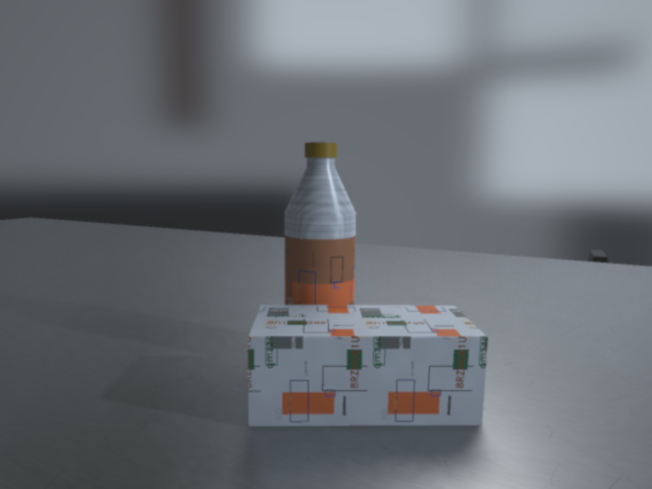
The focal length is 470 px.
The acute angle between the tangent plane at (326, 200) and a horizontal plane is 64 deg.
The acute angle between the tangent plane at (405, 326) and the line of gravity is 90 deg.
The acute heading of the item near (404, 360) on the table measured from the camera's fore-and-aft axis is 88 deg.
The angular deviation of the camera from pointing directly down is 81 deg.
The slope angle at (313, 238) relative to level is 89 deg.
